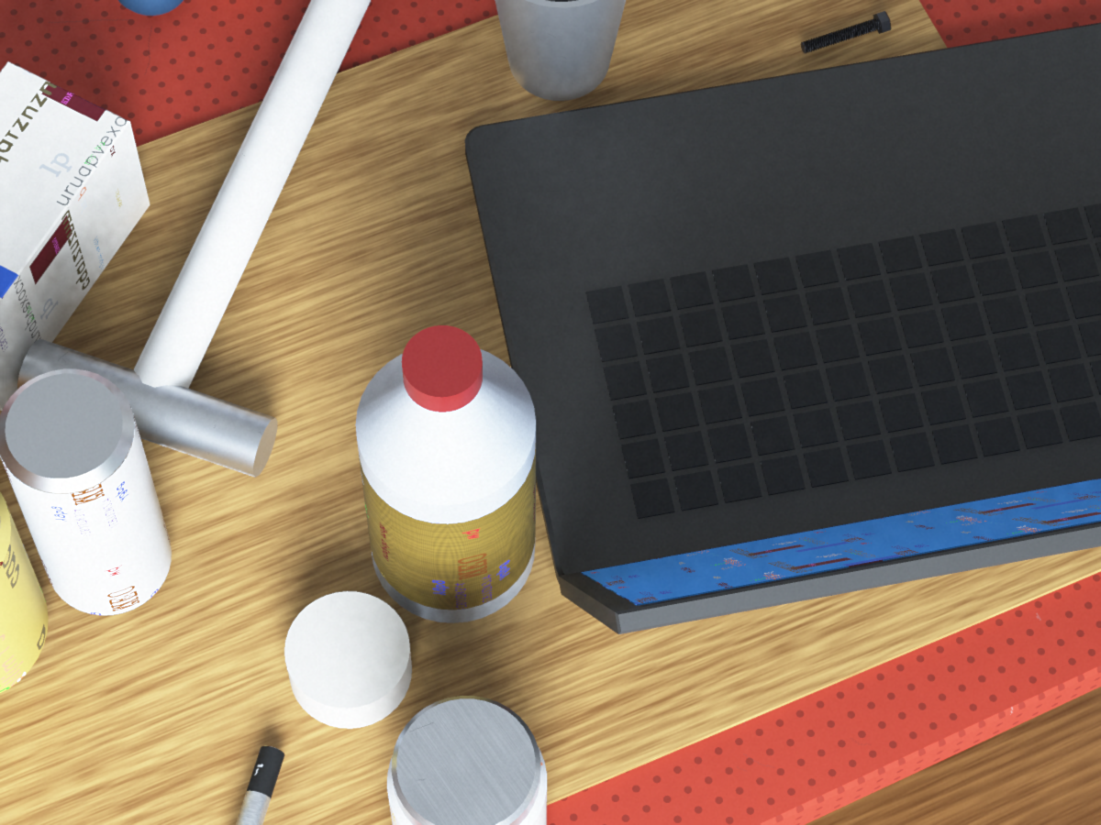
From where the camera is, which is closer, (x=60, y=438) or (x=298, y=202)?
(x=60, y=438)

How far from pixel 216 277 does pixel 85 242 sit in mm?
58

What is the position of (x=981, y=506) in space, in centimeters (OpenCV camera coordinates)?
(17.7, 3.9, 117.0)

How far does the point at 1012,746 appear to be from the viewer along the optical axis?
197.6 centimetres

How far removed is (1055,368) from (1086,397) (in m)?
0.02

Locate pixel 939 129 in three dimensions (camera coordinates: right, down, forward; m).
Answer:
(0.177, -0.129, 1.294)

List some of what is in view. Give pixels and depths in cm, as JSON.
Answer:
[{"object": "cap", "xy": [349, 659], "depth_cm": 116.7}, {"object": "laptop", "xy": [807, 325], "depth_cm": 125.0}]

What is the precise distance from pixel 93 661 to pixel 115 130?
227 mm

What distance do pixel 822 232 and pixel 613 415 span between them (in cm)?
13.1

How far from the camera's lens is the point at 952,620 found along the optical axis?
1203 millimetres

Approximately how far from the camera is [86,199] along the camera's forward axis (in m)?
1.22

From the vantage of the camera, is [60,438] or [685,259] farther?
[685,259]

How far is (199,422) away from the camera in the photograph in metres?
1.21

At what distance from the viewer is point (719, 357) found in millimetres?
1242

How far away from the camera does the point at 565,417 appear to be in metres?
1.23

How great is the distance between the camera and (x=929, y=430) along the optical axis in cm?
122.8

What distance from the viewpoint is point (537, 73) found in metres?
1.29
